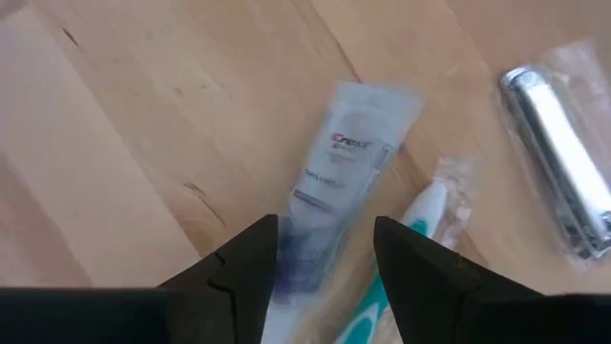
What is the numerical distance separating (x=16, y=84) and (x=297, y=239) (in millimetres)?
124

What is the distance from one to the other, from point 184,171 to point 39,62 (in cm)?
7.0

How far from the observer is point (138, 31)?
0.394ft

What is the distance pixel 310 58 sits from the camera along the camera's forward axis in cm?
12.2

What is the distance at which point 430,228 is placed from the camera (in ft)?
0.384

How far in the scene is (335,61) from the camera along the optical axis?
123mm

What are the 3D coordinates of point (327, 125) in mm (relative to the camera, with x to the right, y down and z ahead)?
(10, -19, 118)

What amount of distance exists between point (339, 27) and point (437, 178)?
7.2 centimetres

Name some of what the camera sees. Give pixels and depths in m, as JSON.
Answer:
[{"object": "teal toothbrush", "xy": [429, 207], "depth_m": 0.118}, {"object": "nail clipper", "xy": [558, 162], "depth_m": 0.117}, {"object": "Crest toothpaste tube", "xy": [339, 182], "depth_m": 0.111}]

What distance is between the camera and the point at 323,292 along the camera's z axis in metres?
0.124

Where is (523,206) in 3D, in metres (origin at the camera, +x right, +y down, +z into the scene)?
(0.091, 0.013, 0.126)

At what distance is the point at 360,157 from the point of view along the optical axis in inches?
4.46

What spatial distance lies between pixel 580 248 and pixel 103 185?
0.190 metres

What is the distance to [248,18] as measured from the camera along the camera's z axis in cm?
12.1

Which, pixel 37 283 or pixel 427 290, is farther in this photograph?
pixel 37 283

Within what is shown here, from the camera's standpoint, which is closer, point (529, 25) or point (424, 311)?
point (424, 311)

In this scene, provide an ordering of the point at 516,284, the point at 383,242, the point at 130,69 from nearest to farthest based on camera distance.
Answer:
the point at 516,284 → the point at 383,242 → the point at 130,69

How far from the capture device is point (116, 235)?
12.2cm
